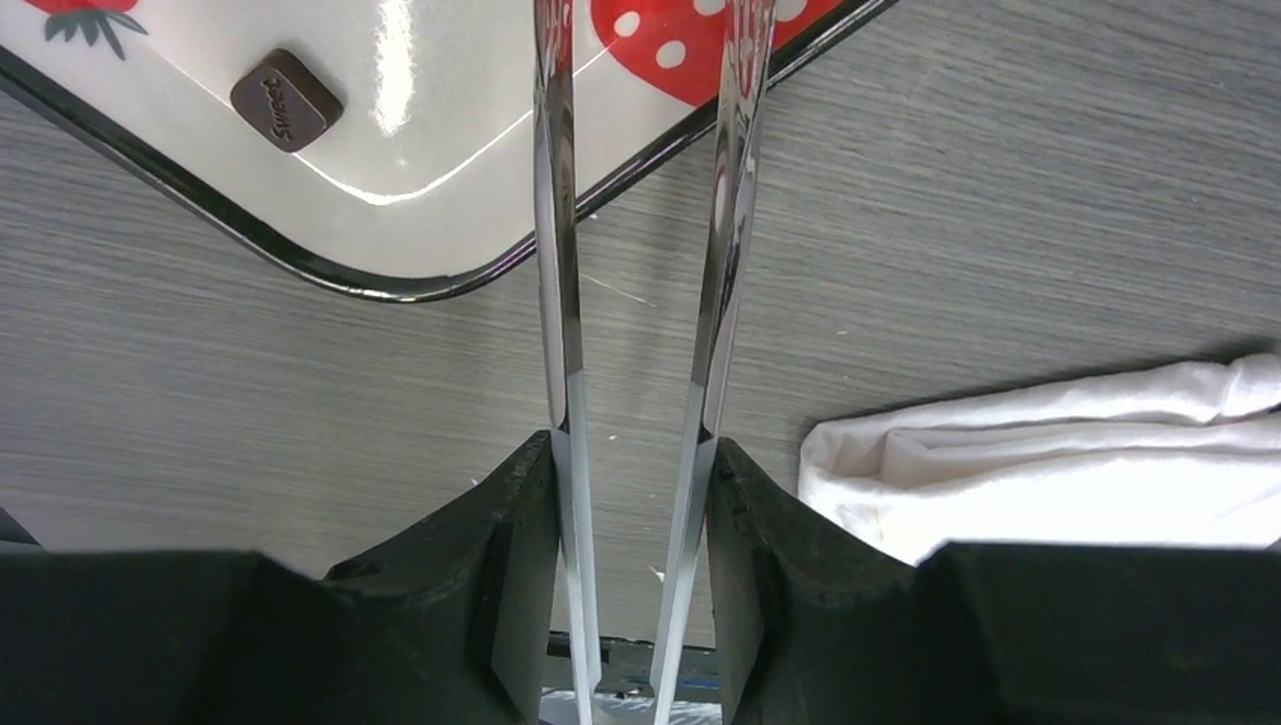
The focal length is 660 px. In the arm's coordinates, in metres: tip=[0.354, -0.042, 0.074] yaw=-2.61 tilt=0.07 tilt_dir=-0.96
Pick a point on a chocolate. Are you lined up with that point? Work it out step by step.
Chocolate: pixel (284, 98)
Where the gripper would land: (632, 277)
Error right in the picture: about -0.076 m
Error up in the picture: about 0.059 m
Picture right, in the arm's axes = (cos(yaw), sin(yaw)) = (cos(-2.61), sin(-2.61)) = (-0.862, -0.507)
Picture up, in the arm's axes = (-sin(yaw), cos(yaw)) = (0.507, -0.862)
Move = error right * picture right + error up * picture up = -0.076 * (-0.862, -0.507) + 0.059 * (0.507, -0.862) = (0.095, -0.012) m
Target = tip + move = (0.354, -0.042) + (0.095, -0.012) = (0.449, -0.054) m
Length of the move = sqrt(0.095^2 + (-0.012)^2) = 0.096 m
Lined up (within 0.02 m)? 0.096 >= 0.02, so no
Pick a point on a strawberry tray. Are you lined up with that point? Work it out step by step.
Strawberry tray: pixel (423, 182)
Where the gripper would land: (632, 277)
Error right in the picture: about -0.053 m
Error up in the picture: about 0.035 m
Picture right, in the arm's axes = (cos(yaw), sin(yaw)) = (cos(-2.61), sin(-2.61)) = (-0.862, -0.507)
Picture up, in the arm's axes = (-sin(yaw), cos(yaw)) = (0.507, -0.862)
Move = error right * picture right + error up * picture up = -0.053 * (-0.862, -0.507) + 0.035 * (0.507, -0.862) = (0.063, -0.003) m
Target = tip + move = (0.354, -0.042) + (0.063, -0.003) = (0.417, -0.045) m
Length of the move = sqrt(0.063^2 + (-0.003)^2) = 0.063 m
Lined up (within 0.02 m)? 0.063 >= 0.02, so no
